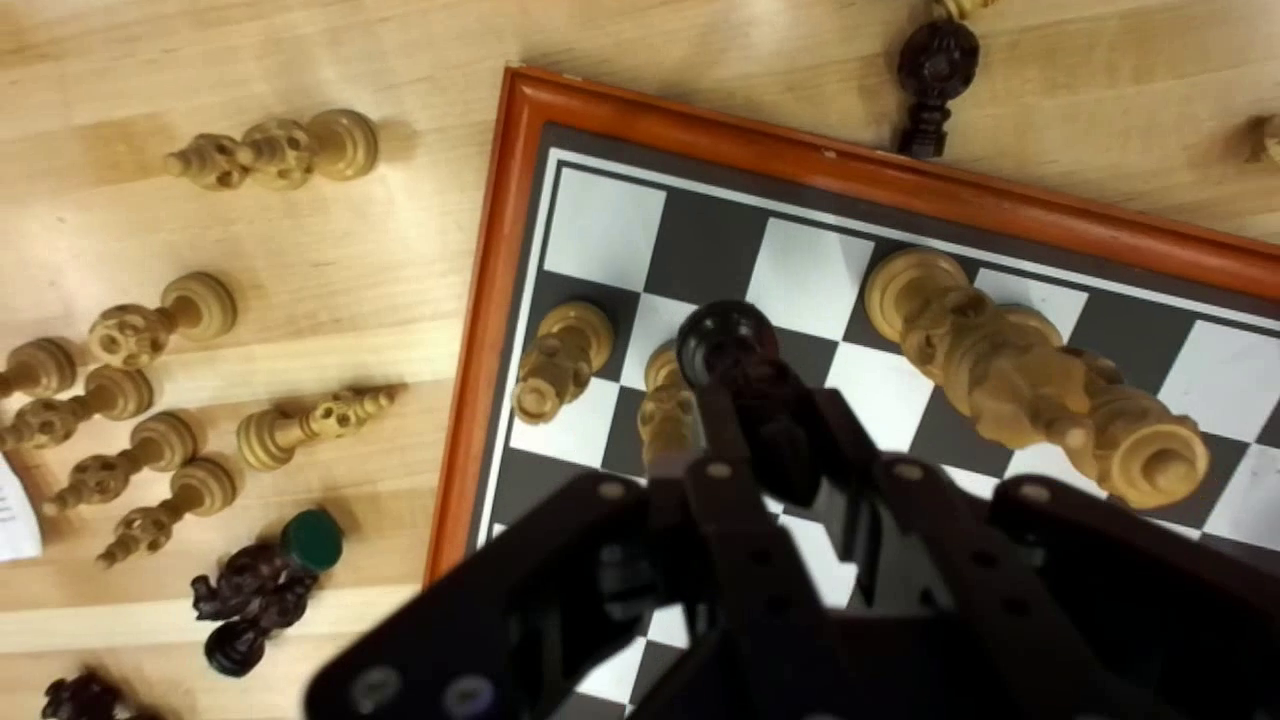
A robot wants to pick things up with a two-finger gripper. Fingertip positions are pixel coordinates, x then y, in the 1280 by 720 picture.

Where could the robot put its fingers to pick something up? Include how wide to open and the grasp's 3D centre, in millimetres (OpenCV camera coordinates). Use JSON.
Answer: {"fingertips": [[110, 415], [167, 574]], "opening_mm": 78, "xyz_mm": [-220, 60, 322]}

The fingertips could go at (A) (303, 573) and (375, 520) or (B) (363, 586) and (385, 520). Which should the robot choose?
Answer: A

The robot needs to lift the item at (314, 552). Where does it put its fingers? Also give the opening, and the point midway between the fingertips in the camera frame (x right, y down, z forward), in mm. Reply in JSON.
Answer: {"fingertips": [[284, 499], [362, 563]], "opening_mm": 48, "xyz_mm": [-152, 82, 352]}

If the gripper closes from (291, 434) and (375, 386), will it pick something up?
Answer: No

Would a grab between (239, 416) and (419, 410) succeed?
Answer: Yes

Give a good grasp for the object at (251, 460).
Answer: [[312, 372], [343, 451]]

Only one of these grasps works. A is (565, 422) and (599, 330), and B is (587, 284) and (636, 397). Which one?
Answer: A

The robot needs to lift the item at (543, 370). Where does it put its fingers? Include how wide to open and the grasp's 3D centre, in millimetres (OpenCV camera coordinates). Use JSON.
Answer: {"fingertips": [[526, 316], [589, 421]], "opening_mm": 42, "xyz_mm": [-28, 3, 250]}

